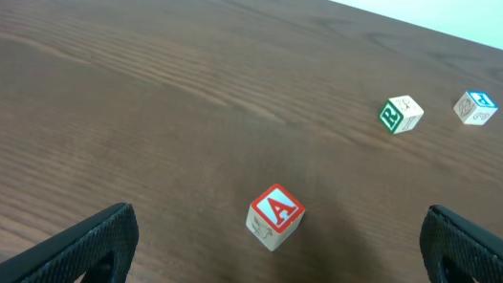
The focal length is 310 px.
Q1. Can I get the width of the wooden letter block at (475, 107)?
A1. About 0.043 m.

